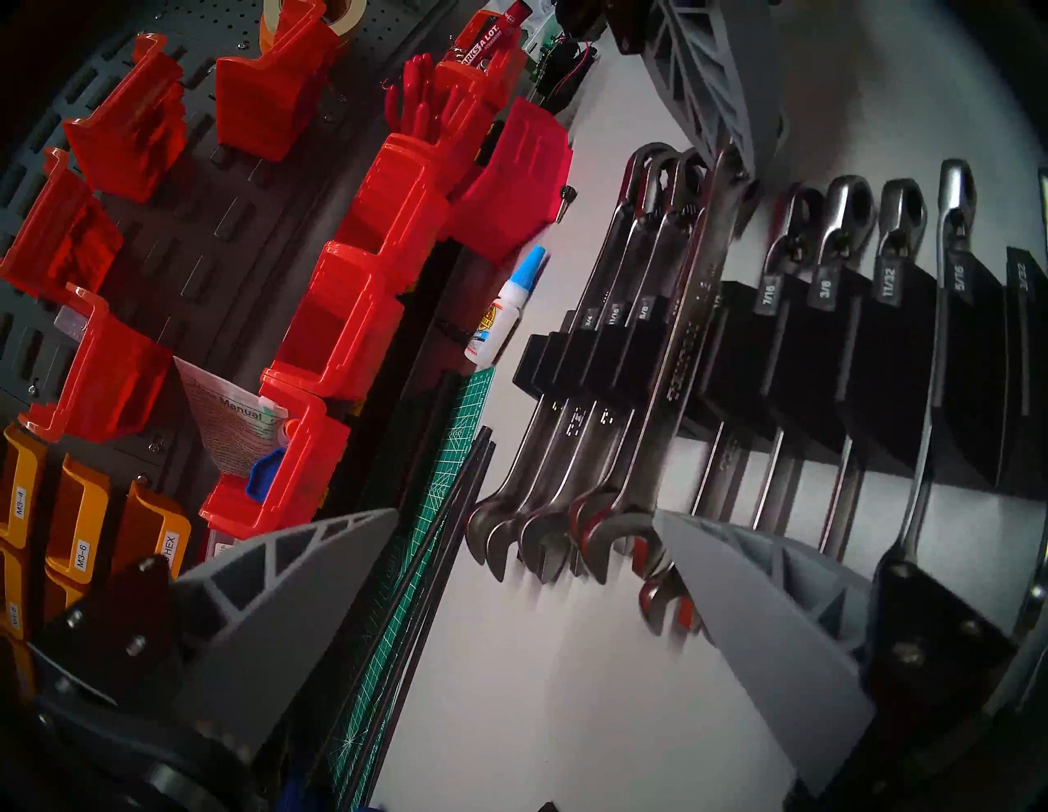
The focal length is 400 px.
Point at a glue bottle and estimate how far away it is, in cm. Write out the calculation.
Pixel: (504, 311)
Endpoints: (475, 362), (541, 247)
Apparent size = √((541 - 475)² + (362 - 247)²) = 133 px
Physical size ≈ 11.0 cm
Distance from the camera = focal length · physical size / apparent size = 400 · 11.0 / 133 = 33.1 cm
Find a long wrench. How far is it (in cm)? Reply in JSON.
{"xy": [627, 517], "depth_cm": 12.8}
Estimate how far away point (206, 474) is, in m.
0.369
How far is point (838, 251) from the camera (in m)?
0.116
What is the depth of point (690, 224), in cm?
17.9
